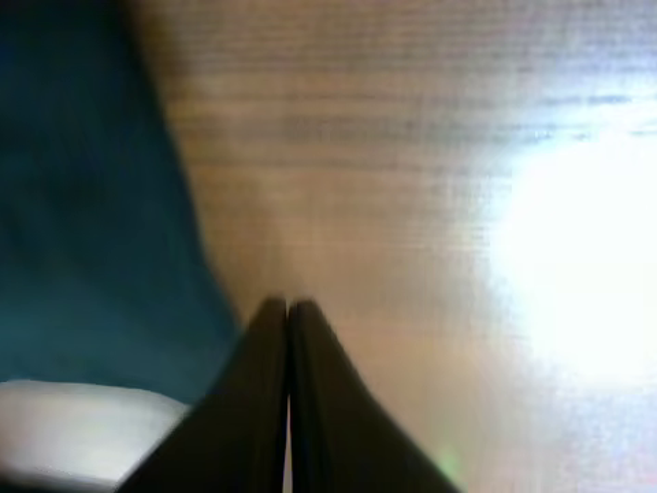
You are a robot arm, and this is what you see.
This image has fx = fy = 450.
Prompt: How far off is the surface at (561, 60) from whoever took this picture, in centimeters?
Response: The depth is 10.6 centimeters.

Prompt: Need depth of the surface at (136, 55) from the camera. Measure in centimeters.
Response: 11.3 centimeters.

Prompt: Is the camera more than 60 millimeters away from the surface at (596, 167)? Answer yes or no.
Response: Yes.

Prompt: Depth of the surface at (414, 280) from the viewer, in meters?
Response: Estimated at 0.158 meters.

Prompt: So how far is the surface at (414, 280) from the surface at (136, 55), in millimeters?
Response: 111 millimeters or so.

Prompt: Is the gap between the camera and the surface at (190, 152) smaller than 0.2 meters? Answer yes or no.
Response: Yes.

